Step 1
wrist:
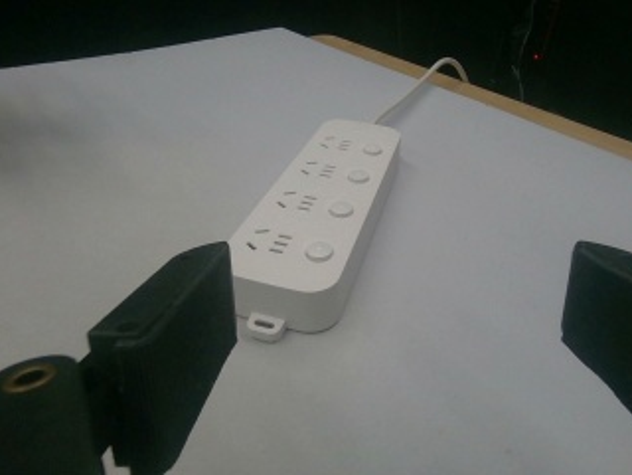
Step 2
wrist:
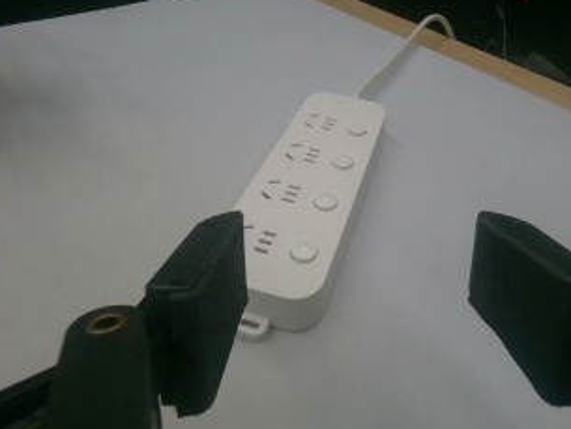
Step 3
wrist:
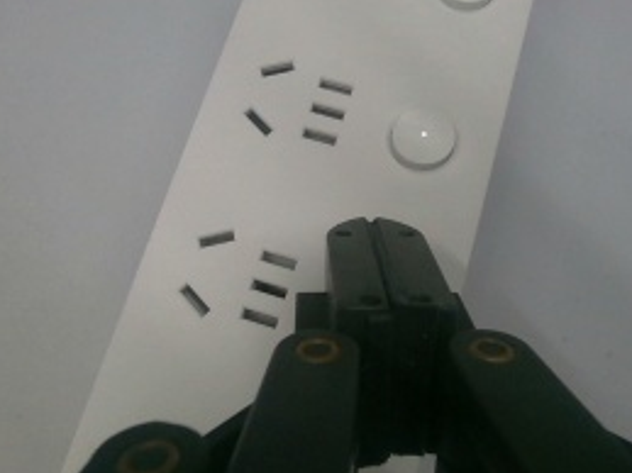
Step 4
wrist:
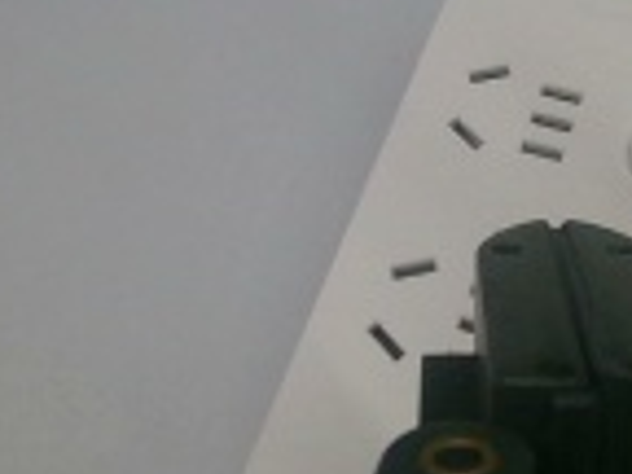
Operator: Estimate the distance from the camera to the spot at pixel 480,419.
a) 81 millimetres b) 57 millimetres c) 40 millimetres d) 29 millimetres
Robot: a) 81 millimetres
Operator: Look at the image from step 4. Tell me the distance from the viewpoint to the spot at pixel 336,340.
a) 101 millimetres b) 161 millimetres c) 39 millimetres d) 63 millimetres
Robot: b) 161 millimetres
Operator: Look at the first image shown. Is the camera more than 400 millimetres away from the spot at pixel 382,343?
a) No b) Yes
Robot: a) No
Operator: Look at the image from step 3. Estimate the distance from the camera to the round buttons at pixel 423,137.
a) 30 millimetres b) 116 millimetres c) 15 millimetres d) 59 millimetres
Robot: b) 116 millimetres
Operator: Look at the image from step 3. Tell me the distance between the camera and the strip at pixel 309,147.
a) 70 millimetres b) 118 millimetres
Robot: b) 118 millimetres
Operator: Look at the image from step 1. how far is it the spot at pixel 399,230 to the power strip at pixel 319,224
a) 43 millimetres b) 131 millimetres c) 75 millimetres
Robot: c) 75 millimetres
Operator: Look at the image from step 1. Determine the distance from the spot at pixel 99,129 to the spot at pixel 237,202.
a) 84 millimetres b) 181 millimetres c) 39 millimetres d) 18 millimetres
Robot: b) 181 millimetres
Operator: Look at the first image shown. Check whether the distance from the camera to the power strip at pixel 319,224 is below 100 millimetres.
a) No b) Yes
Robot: a) No
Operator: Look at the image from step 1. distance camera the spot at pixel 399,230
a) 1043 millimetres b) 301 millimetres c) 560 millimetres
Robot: b) 301 millimetres
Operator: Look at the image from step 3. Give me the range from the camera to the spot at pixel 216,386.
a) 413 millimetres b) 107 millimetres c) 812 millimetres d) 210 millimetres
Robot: b) 107 millimetres
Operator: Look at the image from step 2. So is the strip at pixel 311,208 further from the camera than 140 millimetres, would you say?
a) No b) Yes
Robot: b) Yes
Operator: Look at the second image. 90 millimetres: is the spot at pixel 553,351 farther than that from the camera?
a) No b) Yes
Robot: a) No
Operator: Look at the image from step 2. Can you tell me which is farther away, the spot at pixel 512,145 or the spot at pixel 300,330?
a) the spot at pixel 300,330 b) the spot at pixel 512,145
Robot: b) the spot at pixel 512,145
